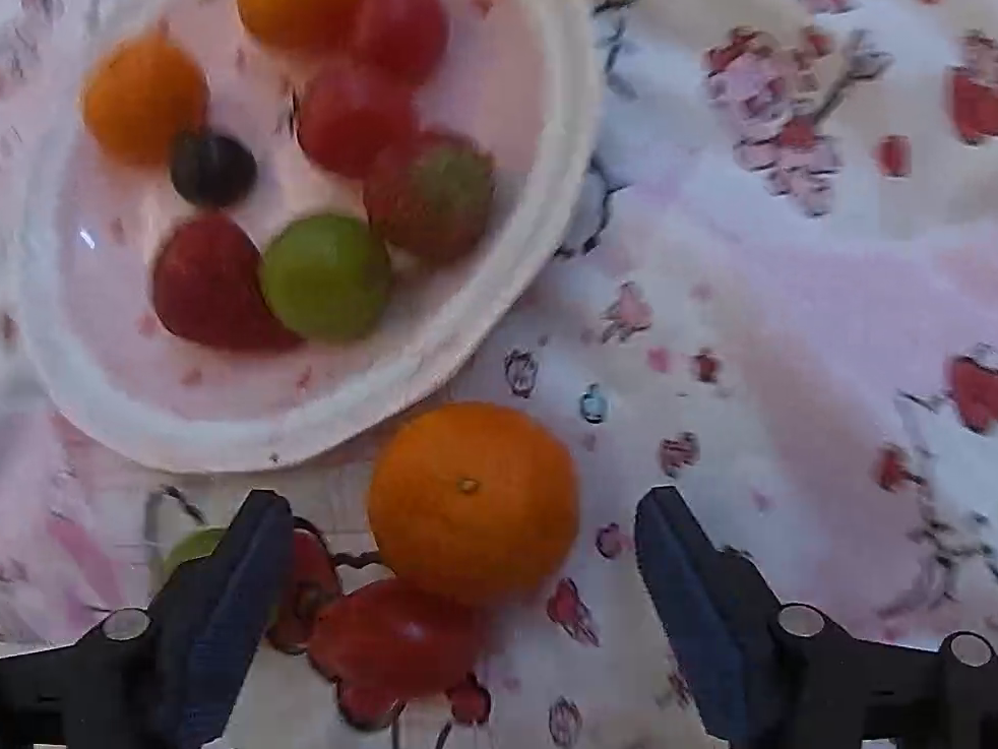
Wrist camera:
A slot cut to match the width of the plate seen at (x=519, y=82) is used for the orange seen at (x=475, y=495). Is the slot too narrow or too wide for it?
too wide

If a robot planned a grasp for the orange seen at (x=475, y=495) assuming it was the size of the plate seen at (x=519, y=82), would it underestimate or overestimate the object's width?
overestimate

